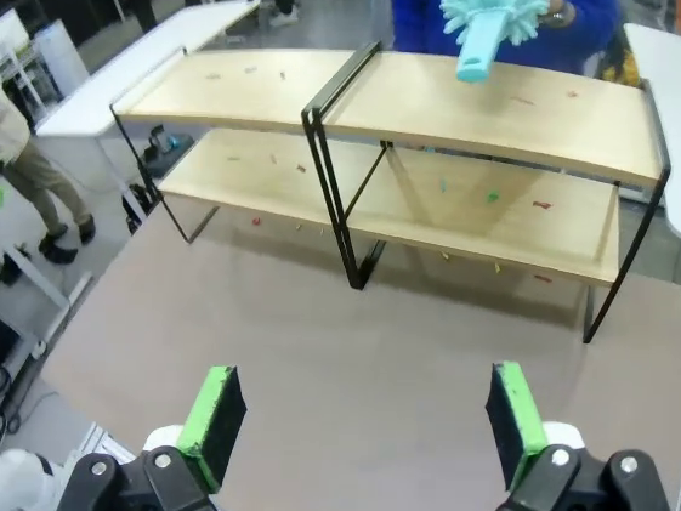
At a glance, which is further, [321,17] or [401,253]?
[321,17]

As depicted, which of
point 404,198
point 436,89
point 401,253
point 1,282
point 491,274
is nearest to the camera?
point 436,89

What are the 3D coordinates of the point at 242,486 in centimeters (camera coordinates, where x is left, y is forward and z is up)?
(15.1, 59.0, -34.7)

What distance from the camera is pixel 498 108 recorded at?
473 mm

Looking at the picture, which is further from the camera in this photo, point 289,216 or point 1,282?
point 1,282

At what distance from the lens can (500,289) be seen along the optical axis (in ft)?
2.32

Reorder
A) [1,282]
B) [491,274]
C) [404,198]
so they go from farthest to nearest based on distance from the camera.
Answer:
[1,282]
[491,274]
[404,198]

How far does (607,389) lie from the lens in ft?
1.83

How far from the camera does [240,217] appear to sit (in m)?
0.95

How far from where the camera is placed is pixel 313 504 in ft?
1.83

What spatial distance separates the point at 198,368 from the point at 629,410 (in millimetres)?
712

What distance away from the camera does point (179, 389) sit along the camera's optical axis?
2.348 ft

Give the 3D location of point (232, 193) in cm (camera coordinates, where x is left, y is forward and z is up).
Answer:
(19.1, 75.5, 10.9)

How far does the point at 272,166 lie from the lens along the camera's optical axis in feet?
2.56

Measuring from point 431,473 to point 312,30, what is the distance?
3458mm

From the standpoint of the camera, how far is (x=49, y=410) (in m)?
1.73

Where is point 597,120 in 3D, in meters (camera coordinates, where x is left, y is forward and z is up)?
(-0.296, 0.430, 0.156)

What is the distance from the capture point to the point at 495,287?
2.343 ft

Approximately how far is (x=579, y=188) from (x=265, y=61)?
0.54m

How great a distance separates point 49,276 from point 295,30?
266.2cm

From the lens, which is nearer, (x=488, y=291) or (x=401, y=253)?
(x=488, y=291)

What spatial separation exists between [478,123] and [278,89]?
0.951 feet

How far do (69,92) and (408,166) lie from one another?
15.631 ft
